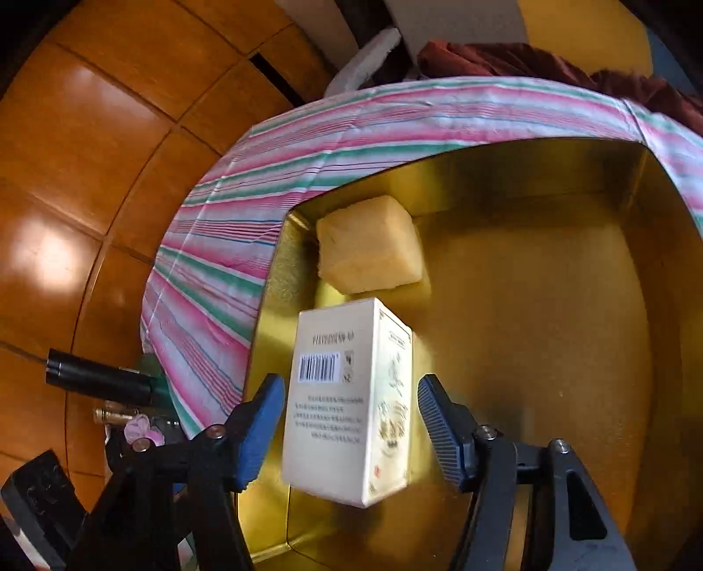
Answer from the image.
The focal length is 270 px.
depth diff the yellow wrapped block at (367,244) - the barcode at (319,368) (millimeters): 36
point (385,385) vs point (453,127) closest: point (385,385)
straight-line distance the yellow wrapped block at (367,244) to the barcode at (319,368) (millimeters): 79
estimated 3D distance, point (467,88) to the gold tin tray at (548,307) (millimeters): 261
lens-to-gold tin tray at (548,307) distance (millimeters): 124
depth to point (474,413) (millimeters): 129
